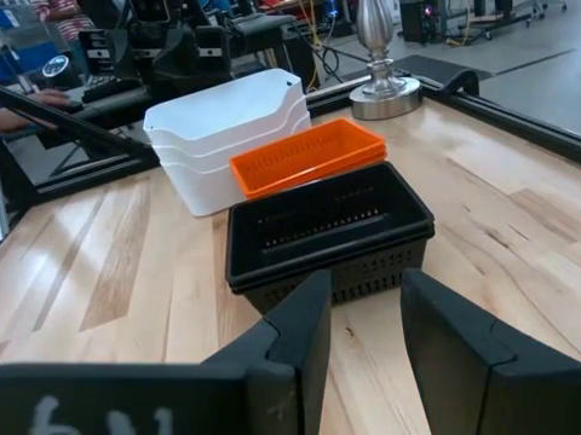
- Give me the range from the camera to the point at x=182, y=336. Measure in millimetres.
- 315 mm.
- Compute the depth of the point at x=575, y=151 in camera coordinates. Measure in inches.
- 15.2 in.
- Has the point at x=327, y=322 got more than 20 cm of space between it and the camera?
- Nope.
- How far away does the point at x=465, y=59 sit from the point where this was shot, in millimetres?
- 3300 mm.
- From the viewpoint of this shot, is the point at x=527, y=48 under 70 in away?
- Nope.
